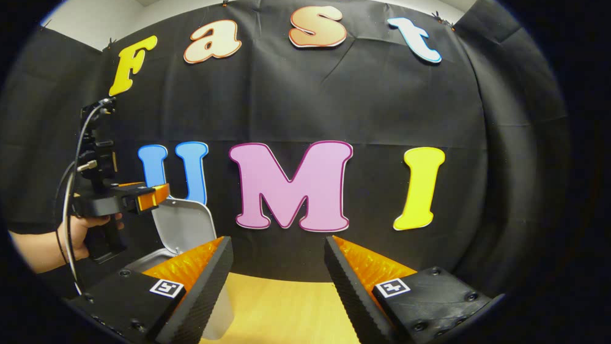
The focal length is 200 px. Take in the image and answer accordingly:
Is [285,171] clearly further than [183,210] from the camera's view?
Yes

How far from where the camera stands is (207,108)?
1.906ft

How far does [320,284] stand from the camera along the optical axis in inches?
27.73

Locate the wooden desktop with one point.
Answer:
(281, 319)

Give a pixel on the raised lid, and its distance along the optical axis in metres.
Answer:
(185, 226), 0.379 metres

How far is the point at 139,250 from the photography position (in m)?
0.558

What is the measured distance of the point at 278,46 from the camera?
1.850 feet

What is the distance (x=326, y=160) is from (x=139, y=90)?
2.742 ft

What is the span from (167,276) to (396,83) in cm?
77.0

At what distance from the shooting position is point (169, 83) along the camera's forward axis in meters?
0.557

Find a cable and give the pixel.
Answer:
[66,209]

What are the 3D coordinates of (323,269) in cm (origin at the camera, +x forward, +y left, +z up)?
(65.3, -8.1, -41.9)

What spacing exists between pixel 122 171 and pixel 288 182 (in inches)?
29.24

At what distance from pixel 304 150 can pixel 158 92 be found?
2.137 feet

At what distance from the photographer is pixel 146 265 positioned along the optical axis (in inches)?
11.96

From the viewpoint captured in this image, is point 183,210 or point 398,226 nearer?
point 183,210

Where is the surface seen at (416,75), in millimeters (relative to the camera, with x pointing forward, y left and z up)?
(574, -452, 401)

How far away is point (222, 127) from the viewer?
0.589 meters

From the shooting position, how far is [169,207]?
37.3 centimetres
